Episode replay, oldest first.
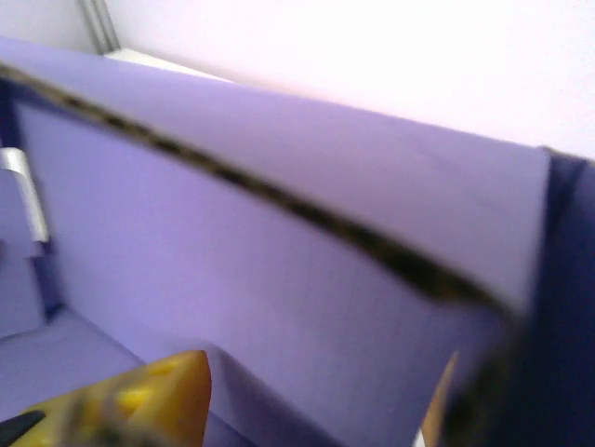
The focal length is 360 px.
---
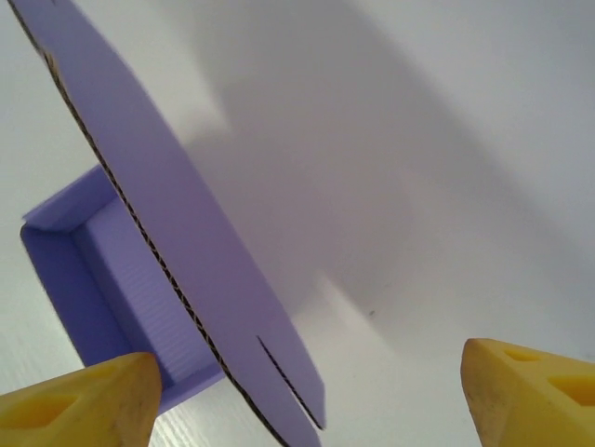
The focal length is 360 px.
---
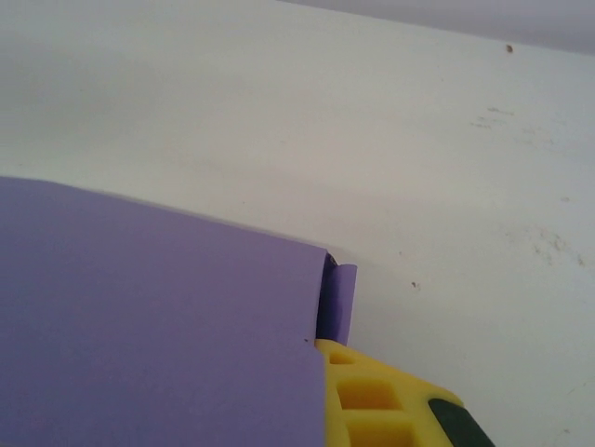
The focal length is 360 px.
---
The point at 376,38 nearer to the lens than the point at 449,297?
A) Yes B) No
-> B
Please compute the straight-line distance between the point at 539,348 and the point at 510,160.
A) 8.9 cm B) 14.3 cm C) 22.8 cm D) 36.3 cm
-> B
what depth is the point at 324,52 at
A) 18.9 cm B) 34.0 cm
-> B
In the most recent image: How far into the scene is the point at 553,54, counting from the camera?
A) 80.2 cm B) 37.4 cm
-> B
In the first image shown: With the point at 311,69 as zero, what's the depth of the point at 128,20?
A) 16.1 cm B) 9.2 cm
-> A
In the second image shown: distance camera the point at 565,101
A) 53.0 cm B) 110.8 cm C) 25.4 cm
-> C
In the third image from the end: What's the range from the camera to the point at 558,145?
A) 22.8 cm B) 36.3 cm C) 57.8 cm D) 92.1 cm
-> B
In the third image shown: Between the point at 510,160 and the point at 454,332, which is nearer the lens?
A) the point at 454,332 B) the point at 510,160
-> A
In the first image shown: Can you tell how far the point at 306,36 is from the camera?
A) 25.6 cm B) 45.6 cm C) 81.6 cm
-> B
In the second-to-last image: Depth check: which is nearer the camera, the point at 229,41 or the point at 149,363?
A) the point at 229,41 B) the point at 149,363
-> B
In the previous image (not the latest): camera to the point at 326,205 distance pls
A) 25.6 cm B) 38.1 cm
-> A
